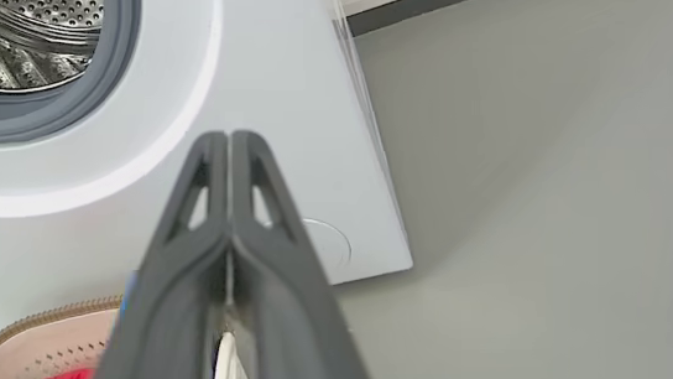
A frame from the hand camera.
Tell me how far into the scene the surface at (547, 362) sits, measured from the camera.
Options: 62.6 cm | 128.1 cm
62.6 cm
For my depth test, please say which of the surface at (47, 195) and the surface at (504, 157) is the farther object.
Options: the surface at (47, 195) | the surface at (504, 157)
the surface at (504, 157)
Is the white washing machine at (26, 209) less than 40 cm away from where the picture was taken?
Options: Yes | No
No
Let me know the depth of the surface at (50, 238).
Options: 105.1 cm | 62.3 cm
62.3 cm
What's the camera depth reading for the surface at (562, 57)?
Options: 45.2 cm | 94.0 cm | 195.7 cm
94.0 cm
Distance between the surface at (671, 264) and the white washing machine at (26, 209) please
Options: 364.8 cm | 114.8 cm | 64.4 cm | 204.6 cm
64.4 cm
